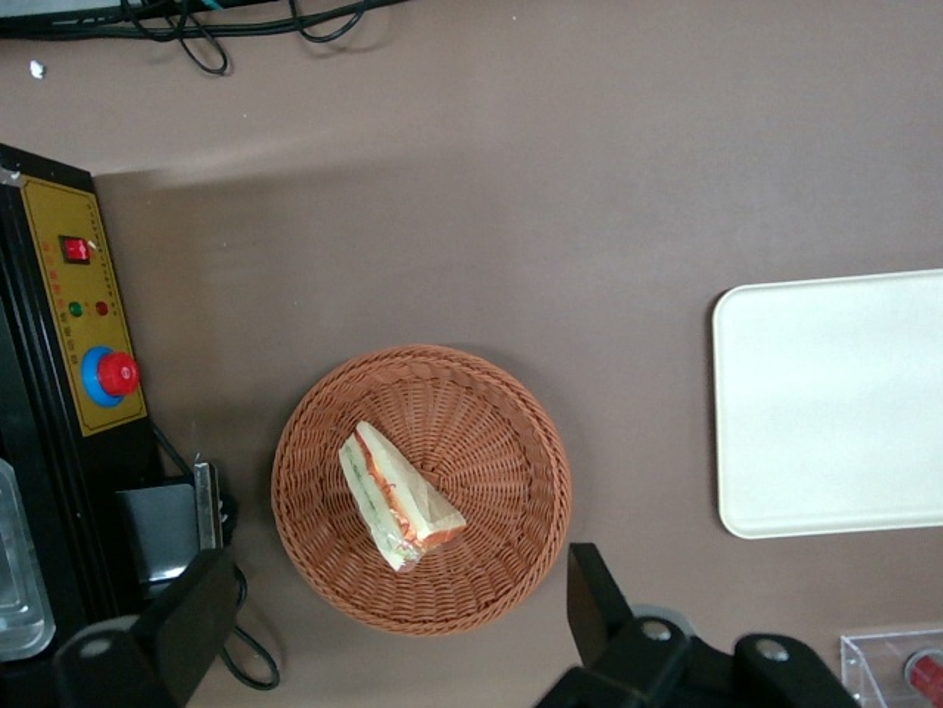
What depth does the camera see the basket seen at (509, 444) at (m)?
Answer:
0.587 meters
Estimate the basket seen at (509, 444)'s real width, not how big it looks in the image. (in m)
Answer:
0.292 meters
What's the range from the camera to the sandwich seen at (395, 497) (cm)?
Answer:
51.1 centimeters
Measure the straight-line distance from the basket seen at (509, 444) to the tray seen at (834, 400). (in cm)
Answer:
33.8 centimeters
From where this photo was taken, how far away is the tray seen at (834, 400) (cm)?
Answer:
58.4 centimeters
